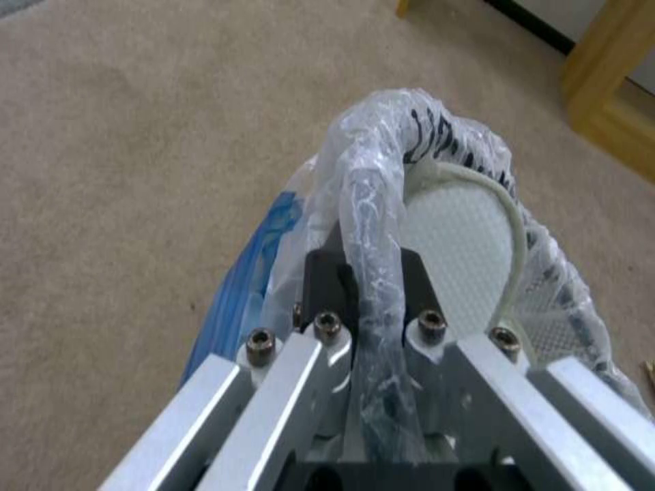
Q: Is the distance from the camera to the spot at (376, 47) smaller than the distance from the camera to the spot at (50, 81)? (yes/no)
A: No
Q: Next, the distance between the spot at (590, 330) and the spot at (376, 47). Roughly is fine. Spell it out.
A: Eighty-two centimetres
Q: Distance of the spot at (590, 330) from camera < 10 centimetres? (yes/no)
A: No
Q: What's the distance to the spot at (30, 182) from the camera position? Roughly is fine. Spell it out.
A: Forty-one centimetres
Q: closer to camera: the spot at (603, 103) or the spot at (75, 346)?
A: The spot at (75, 346)
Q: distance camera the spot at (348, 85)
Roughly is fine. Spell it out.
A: Seventy-five centimetres
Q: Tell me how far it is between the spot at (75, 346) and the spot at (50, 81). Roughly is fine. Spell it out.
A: Thirty-five centimetres
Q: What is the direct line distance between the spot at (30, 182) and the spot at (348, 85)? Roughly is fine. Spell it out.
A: Fifty-nine centimetres
